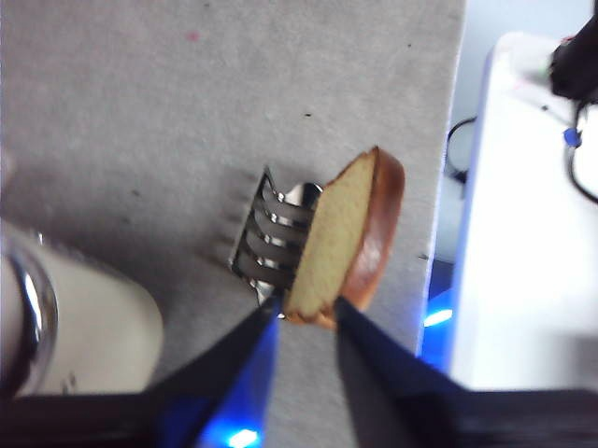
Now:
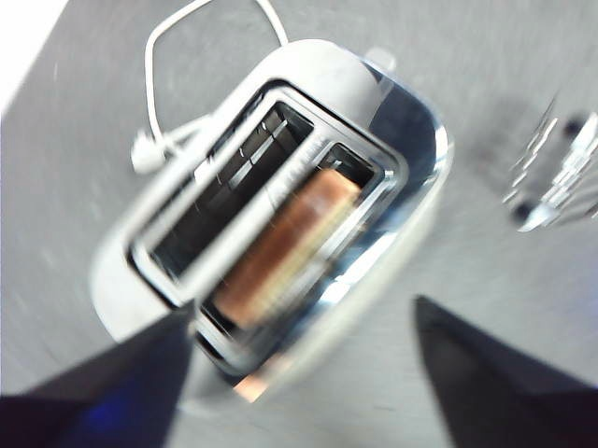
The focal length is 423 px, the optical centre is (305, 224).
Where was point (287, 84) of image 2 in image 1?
out of view
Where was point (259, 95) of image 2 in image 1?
out of view
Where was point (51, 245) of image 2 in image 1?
out of view
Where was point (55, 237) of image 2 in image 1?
out of view
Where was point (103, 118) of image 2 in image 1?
out of view
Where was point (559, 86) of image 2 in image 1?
[283, 146]
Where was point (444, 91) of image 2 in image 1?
[161, 169]
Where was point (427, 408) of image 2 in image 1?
out of view
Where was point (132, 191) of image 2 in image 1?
out of view
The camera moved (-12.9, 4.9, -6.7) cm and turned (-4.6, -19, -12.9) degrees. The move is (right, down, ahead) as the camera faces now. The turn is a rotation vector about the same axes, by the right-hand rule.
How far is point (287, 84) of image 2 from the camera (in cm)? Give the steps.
Same point in image 1: out of view, so can't triangulate
Depth by eye: about 28.8 cm
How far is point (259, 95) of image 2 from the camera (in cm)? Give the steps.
Same point in image 1: out of view, so can't triangulate
Depth by eye: about 28.9 cm
